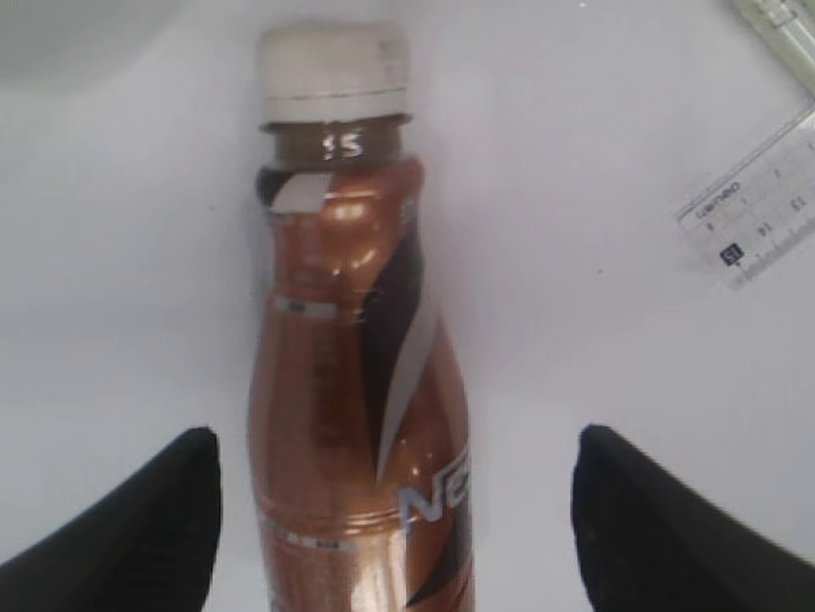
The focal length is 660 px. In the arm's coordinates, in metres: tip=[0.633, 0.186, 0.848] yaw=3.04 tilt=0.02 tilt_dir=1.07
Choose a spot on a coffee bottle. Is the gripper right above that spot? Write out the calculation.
Coffee bottle: pixel (358, 443)
Spot straight below the gripper: (397, 405)
Error right in the image ≈ -0.008 m
Error up in the image ≈ -0.008 m
Image right, in the arm's axes = (cos(yaw), sin(yaw)) = (cos(3.04), sin(3.04)) = (-0.995, 0.101)
Image up, in the arm's axes = (-sin(yaw), cos(yaw)) = (-0.101, -0.995)
Move = error right × image right + error up × image up = -0.008 × (-0.995, 0.101) + (-0.008) × (-0.101, -0.995) = (0.009, 0.007) m
Goal = tip + move = (0.633, 0.186) + (0.009, 0.007) = (0.642, 0.193) m
Distance to move = √(0.009² + 0.007²) = 0.011 m
Lined up (within 0.02 m)? 0.011 < 0.02, so yes
